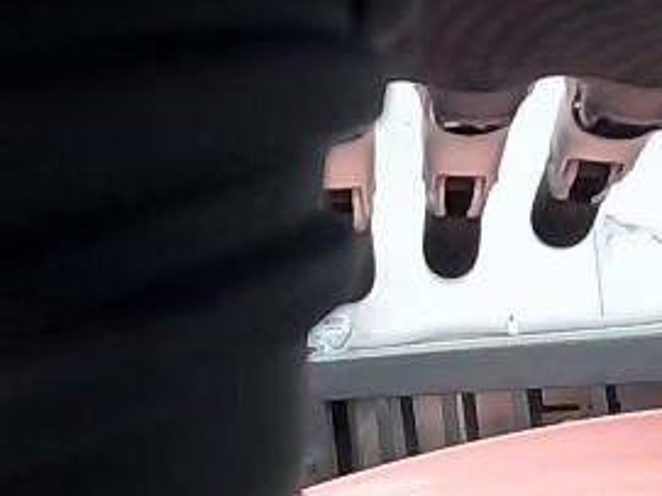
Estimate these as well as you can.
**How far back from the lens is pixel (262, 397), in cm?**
~6.1 centimetres.

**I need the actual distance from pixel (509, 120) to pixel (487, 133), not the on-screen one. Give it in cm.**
~0.5 centimetres.

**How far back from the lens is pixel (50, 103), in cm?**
~4.7 centimetres.

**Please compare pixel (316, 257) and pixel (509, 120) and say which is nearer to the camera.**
Pixel (316, 257).

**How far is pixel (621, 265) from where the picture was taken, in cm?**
~43.4 centimetres.

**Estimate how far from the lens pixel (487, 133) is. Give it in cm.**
~13.6 centimetres.

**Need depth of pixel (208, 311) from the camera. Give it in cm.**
~5.5 centimetres.

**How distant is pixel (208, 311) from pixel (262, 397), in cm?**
~1.0 centimetres.

